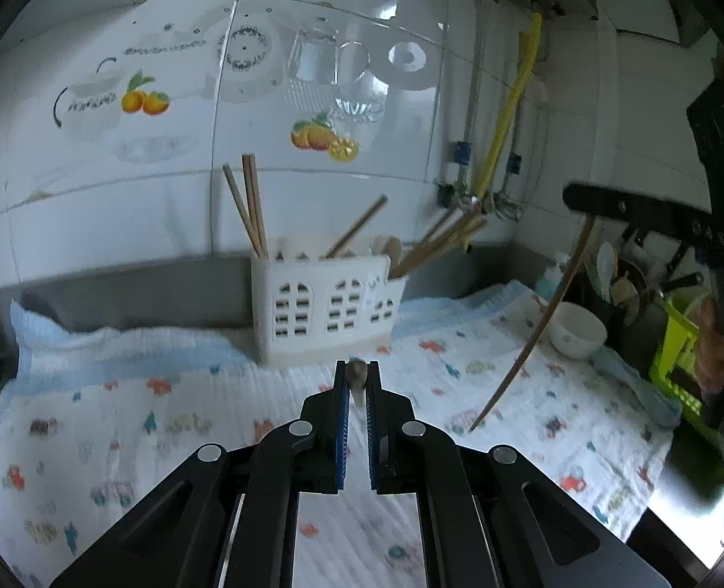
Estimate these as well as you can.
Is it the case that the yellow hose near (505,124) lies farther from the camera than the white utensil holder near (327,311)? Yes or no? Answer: Yes.
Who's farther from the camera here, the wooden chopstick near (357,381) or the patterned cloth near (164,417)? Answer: patterned cloth
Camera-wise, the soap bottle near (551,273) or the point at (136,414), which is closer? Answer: point at (136,414)
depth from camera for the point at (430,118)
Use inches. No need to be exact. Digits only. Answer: 16
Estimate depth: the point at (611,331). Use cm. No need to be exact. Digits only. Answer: 44
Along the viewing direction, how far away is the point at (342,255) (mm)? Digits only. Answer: 374
